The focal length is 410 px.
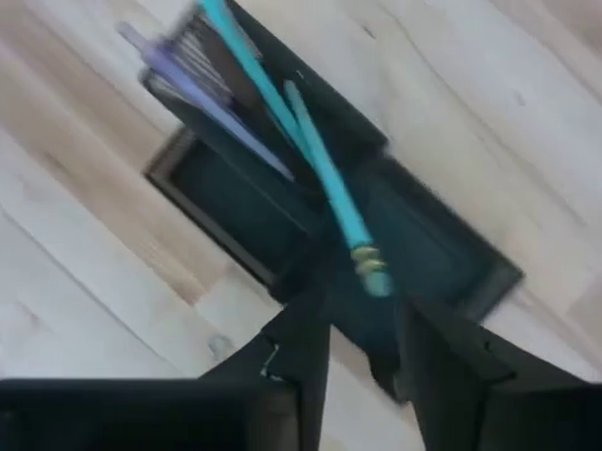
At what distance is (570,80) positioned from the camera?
25.2 centimetres

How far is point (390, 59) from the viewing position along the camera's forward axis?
26.5 cm

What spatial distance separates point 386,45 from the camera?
10.40 inches

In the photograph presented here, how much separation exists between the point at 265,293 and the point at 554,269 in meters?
0.20

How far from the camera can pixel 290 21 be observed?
270 millimetres

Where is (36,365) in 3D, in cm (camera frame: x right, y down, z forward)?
(-19.7, 10.5, 31.4)

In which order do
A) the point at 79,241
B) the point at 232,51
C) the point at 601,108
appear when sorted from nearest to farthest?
the point at 232,51, the point at 601,108, the point at 79,241

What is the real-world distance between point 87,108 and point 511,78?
288 millimetres

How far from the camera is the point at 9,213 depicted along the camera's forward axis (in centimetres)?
30.5

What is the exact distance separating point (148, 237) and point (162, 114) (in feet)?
0.28

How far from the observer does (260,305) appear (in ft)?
0.95

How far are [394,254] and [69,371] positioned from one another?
255mm

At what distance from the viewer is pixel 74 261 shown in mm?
302

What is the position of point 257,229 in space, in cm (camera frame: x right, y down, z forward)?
(-2.9, 0.3, 27.9)

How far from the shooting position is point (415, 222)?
0.27m

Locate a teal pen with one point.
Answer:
(321, 169)

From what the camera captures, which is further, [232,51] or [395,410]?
[395,410]

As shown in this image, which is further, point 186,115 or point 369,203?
point 369,203
